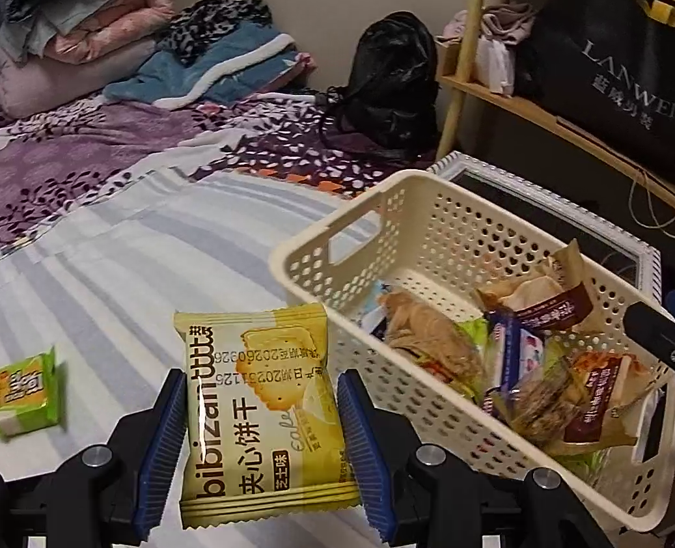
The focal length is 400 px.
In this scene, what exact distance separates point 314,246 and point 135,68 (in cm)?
119.4

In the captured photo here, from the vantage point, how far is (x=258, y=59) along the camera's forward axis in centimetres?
104.0

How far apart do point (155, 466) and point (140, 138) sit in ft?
2.940

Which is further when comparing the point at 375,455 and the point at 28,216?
the point at 28,216

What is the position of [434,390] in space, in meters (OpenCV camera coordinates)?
(0.049, 0.056, 0.187)

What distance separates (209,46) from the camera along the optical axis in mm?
1007

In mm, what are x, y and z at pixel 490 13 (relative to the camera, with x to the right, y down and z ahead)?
(291, -445, 558)

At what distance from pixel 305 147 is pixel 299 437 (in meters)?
0.785

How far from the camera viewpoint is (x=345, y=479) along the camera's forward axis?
0.329ft

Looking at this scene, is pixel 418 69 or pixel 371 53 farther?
pixel 371 53

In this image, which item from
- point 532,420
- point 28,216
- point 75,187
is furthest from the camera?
point 75,187

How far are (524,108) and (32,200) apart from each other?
0.936 metres

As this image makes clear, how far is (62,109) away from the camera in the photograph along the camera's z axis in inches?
36.83

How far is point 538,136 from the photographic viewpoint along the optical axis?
844 millimetres

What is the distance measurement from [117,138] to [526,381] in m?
0.911

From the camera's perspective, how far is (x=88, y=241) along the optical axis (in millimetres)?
439

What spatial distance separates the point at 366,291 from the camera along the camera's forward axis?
0.367m

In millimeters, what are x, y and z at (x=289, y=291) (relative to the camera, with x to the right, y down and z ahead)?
(-27, 10, 227)

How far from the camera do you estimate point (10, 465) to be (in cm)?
20.1

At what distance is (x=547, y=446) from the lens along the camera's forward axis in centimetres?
21.9

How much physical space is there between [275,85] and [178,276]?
0.904 metres

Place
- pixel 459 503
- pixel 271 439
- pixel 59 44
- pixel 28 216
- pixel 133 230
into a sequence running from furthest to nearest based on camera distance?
pixel 59 44, pixel 28 216, pixel 133 230, pixel 271 439, pixel 459 503
